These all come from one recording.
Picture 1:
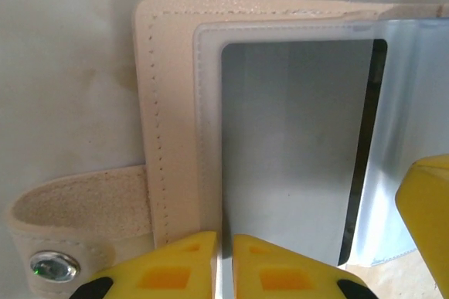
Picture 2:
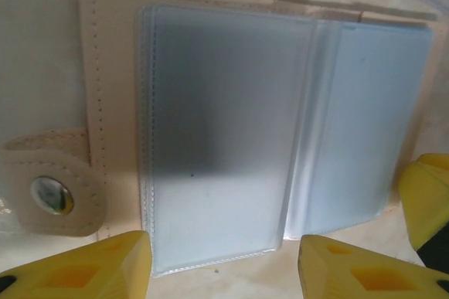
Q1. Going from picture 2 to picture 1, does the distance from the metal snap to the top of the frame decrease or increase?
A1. increase

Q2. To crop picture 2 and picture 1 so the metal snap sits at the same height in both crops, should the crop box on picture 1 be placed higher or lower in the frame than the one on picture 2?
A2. lower

